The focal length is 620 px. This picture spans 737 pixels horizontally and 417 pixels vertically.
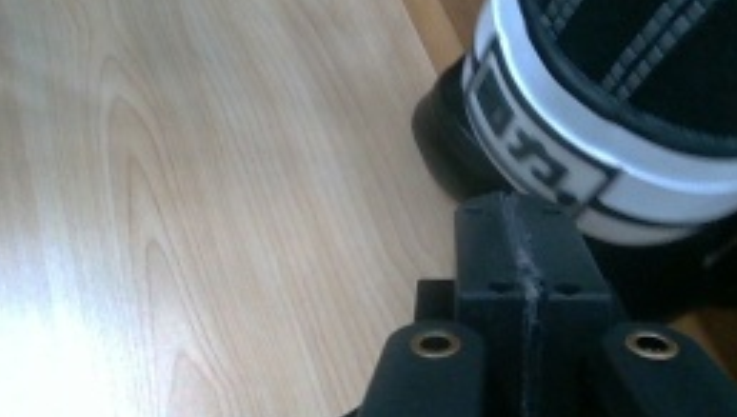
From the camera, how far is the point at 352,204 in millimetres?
337

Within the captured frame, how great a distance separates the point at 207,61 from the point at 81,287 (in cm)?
14.4

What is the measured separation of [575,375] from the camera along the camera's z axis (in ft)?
0.260

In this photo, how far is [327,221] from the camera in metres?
0.331

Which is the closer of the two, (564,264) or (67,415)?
(564,264)

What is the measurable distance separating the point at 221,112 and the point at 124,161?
0.056m

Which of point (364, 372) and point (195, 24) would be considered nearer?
point (364, 372)

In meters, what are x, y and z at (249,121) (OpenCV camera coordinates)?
(-0.064, -0.048, 0.355)

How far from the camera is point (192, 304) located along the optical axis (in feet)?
0.998

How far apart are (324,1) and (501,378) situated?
36.1cm

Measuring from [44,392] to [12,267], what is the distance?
62mm

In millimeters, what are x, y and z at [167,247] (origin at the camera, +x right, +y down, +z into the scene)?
(-97, 19, 316)

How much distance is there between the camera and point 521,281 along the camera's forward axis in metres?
0.084

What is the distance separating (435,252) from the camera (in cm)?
32.9

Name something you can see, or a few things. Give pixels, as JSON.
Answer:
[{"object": "black label", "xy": [541, 155]}]

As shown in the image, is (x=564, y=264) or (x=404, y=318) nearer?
(x=564, y=264)

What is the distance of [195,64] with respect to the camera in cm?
36.9

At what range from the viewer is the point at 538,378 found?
3.16 inches
